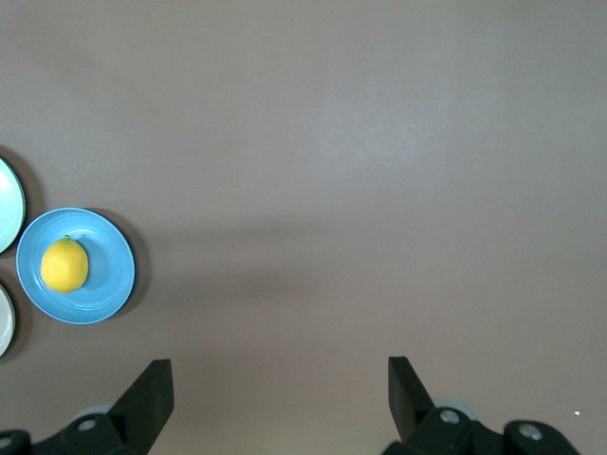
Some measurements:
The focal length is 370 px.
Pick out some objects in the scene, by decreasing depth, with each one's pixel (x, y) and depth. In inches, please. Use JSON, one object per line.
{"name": "white plate", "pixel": [7, 310], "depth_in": 24.8}
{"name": "blue plate", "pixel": [109, 283], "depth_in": 24.4}
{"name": "mint green plate", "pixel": [12, 206], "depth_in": 23.8}
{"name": "yellow lemon", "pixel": [64, 263], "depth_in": 22.4}

